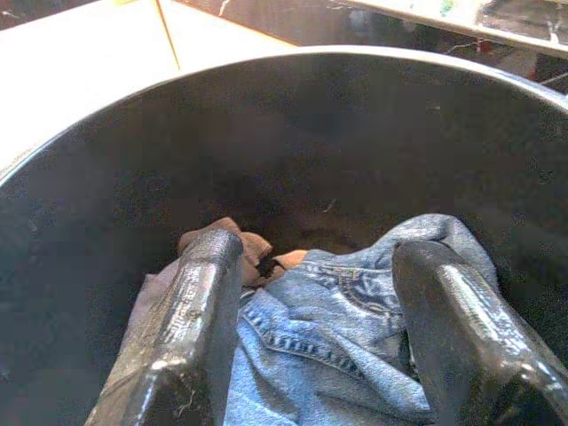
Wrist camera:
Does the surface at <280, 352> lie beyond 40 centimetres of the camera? no
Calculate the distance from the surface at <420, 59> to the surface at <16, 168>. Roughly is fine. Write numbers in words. twenty-two centimetres
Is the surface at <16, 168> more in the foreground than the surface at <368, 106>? yes
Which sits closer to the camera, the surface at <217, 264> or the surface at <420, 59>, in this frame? the surface at <217, 264>
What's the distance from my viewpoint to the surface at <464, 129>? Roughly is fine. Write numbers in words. twenty-one centimetres
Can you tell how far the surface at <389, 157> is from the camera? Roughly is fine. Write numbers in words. twenty-six centimetres
